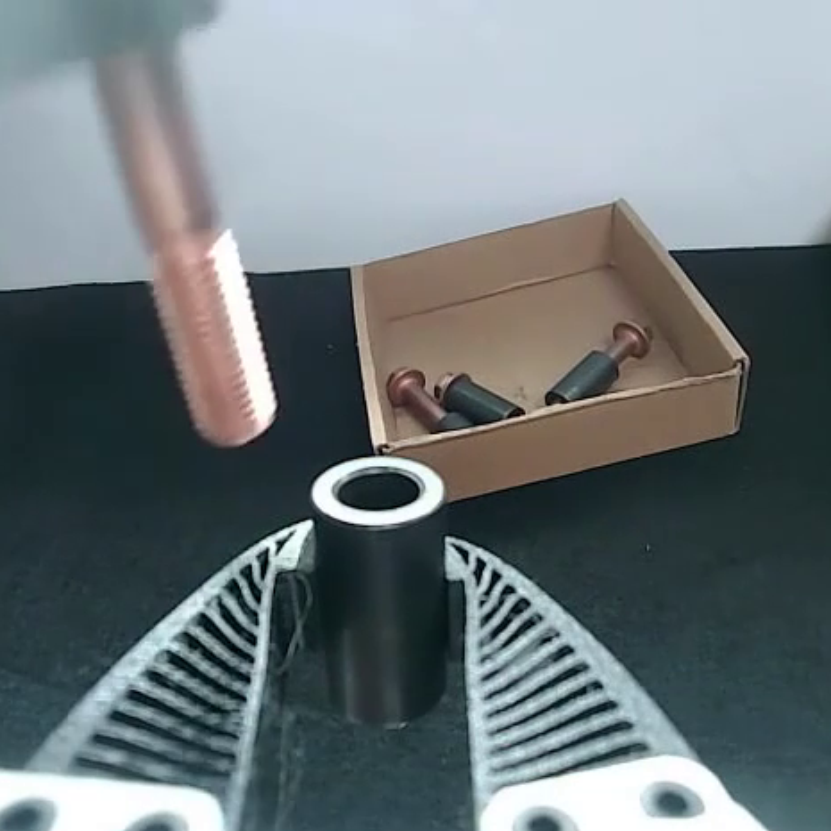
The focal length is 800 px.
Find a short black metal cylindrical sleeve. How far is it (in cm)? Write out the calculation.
Position in the image: (383, 619)
Edge pixels: (377, 456), (383, 726)
Apparent size = √((383 − 377)² + (726 − 456)²) = 270 px
Actual size ≈ 4.1 cm
Depth = focal length × actual size / apparent size = 800 × 4.1 / 270 = 12.1 cm
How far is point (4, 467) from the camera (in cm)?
43.8
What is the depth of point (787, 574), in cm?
29.7
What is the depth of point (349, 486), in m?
0.119
